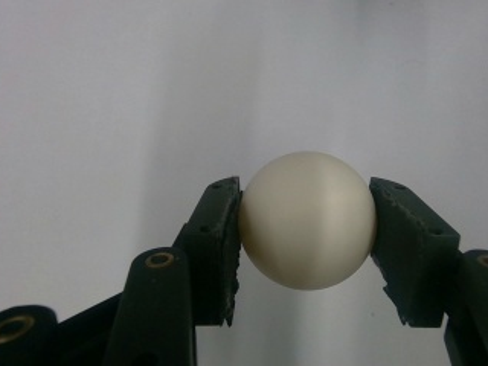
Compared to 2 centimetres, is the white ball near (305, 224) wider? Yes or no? yes
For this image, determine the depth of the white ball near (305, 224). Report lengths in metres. 0.076 metres
